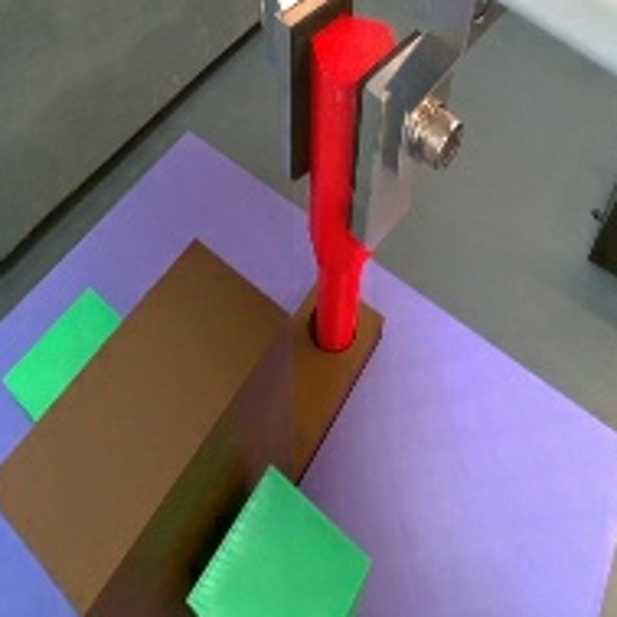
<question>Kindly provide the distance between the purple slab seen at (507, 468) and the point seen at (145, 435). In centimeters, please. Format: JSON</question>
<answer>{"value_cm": 13.6}</answer>
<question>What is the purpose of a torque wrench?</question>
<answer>A torque wrench is used to tighten a fastener to a specified torque.</answer>
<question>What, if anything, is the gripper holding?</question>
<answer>A red peg</answer>
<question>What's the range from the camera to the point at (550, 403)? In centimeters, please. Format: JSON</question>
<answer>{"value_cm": 19.8}</answer>
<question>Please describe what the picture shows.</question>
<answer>A metal gripper holds a red peg whose lower end is in a hole in a brown structure, which rests on a purple surface with green pieces on either side.</answer>
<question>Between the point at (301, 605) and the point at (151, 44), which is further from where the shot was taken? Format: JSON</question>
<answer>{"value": "point at (151, 44)"}</answer>
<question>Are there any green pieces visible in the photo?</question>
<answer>Yes, there are.</answer>
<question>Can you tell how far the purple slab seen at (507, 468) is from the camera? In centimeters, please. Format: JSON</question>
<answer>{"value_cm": 18.6}</answer>
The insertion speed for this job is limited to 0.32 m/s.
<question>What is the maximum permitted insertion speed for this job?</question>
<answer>0.32 m/s</answer>
